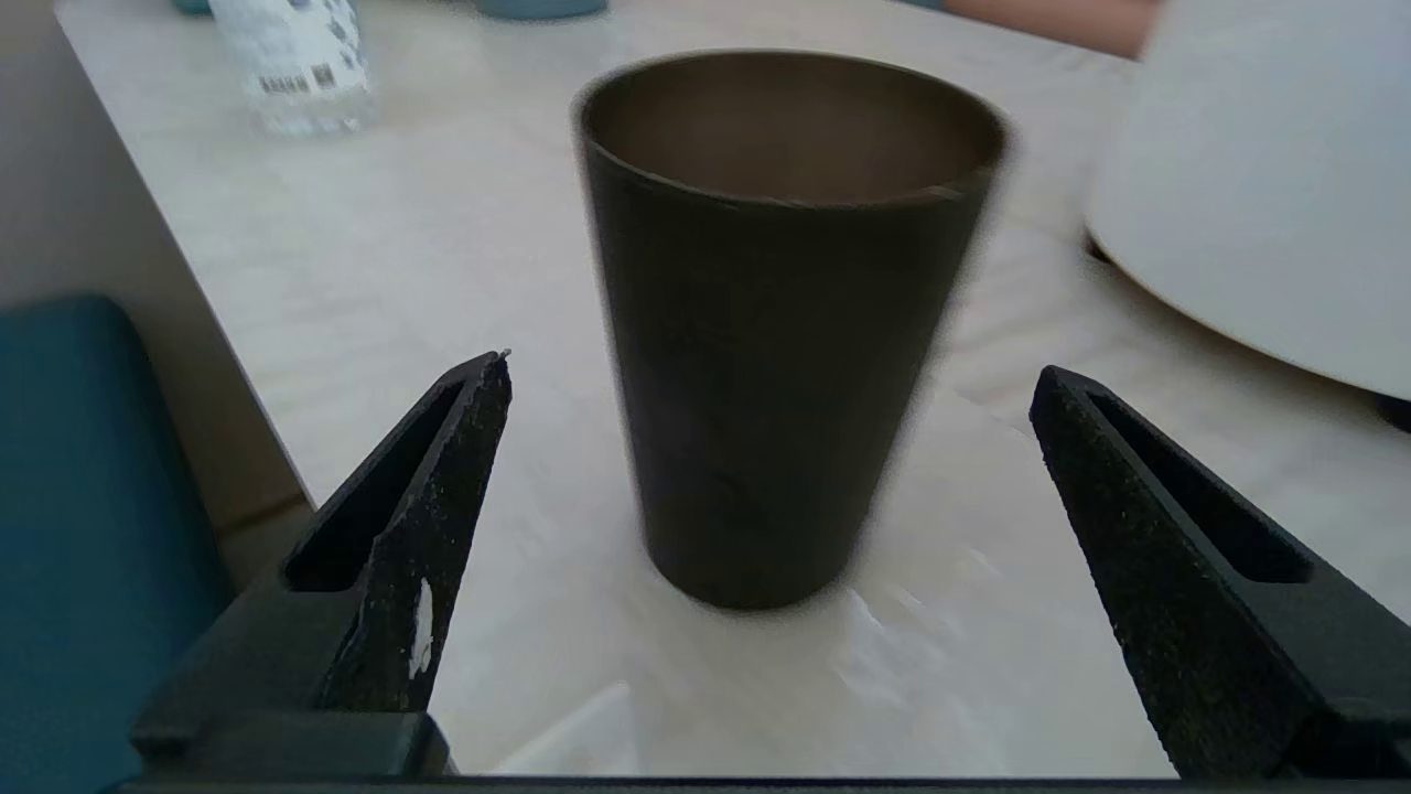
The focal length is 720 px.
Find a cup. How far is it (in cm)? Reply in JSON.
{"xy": [771, 331], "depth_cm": 13.1}
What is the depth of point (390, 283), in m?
0.33
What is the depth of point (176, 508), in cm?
61.6
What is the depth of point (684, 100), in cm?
16.1
